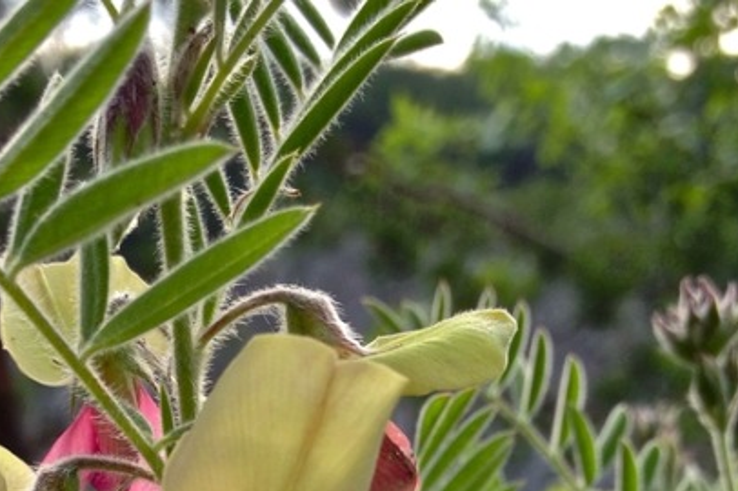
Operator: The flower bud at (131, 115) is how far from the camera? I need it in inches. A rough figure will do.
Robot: 6
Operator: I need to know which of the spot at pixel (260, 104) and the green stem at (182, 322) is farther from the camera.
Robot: spot at pixel (260, 104)
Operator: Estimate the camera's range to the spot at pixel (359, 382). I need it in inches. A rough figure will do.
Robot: 6
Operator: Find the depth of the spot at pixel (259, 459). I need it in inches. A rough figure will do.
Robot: 6
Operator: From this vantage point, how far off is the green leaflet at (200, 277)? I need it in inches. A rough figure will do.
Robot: 6
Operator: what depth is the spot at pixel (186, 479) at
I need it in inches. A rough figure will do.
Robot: 6
